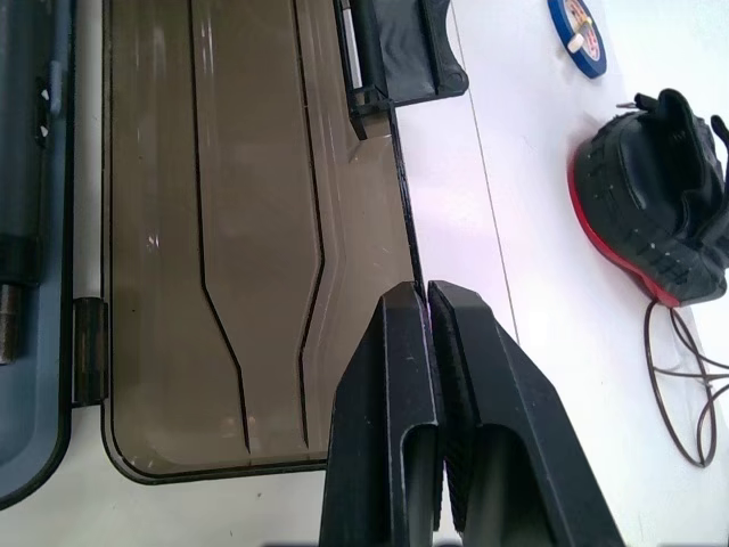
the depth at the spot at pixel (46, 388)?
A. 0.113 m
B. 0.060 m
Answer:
A
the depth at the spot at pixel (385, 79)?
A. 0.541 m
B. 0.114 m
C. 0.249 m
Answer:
B
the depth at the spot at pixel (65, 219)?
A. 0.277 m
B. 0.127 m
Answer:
B
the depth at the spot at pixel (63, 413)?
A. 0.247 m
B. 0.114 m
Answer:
B
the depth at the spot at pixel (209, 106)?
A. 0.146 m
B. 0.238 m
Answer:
A
